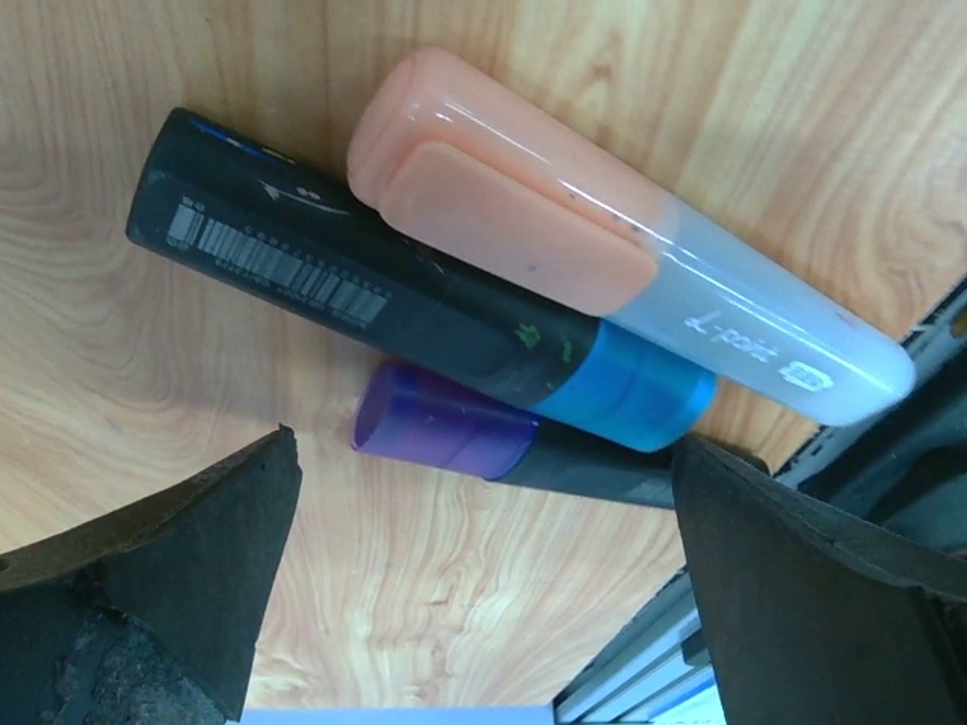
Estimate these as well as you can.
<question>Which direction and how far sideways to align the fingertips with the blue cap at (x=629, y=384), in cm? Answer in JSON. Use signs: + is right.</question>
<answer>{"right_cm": 2.7}</answer>
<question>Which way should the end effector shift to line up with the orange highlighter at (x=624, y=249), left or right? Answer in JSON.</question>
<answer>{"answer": "right"}</answer>
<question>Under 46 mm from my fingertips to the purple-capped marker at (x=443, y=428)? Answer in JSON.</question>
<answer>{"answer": true}</answer>
